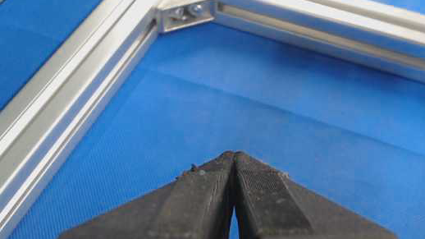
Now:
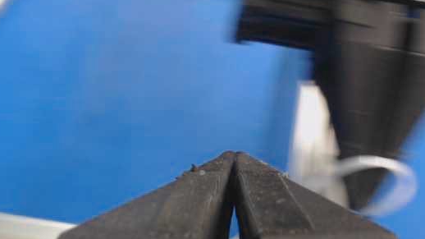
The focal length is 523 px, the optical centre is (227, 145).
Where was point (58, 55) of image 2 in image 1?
hidden
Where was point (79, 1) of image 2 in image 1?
[213, 121]
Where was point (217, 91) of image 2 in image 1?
out of view
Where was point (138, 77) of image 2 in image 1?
out of view
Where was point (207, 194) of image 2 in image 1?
on the gripper
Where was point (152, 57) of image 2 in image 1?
hidden
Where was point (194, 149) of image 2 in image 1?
out of view
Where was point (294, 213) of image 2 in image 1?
on the gripper
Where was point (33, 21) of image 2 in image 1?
[145, 148]
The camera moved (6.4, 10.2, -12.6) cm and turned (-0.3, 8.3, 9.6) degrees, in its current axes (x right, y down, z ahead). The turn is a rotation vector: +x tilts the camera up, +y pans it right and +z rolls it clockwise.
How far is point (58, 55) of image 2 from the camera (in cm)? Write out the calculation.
Same point in image 1: hidden, so can't triangulate
Estimated depth ≈ 37.4 cm
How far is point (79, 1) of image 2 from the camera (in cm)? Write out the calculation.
Same point in image 1: (213, 121)
Lens distortion: small
Without the rotation = (213, 121) rotated by (0.3, -8.3, -9.6) degrees = (133, 127)
Parallax in y = 127 - 1 = 126 px
Pixels from centre = 127 - 145 = -18 px
Depth = (focal length · move down - pixels from centre · move ahead) / parallax = (523 · 10.2 - (-18) · (-12.6)) / 126 = (5334.6 - 226.8) / 126 = 5107.8 / 126 = 40.5 cm
